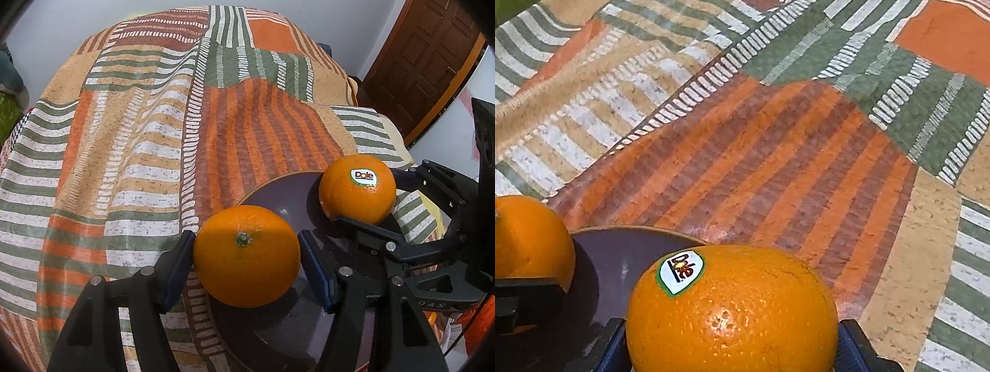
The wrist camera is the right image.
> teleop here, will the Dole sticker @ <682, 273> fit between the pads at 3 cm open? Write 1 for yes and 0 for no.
1
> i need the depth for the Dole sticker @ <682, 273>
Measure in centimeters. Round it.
9 cm.
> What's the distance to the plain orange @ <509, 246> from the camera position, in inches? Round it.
5 in.
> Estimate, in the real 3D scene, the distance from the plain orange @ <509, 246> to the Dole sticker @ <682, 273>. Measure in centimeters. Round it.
8 cm.
